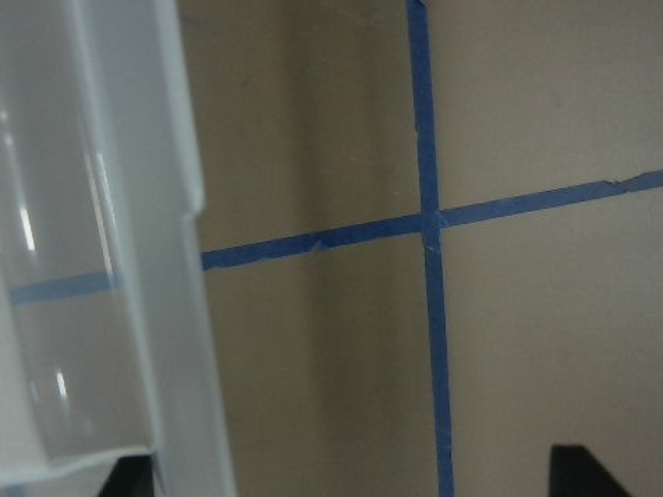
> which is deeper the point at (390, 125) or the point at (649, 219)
The point at (649, 219).
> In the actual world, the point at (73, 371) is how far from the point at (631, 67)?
12.9 in.
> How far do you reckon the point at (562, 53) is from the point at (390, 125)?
3.8 in.
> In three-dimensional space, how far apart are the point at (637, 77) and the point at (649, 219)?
3.2 in.
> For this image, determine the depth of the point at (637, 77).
13.7 in.
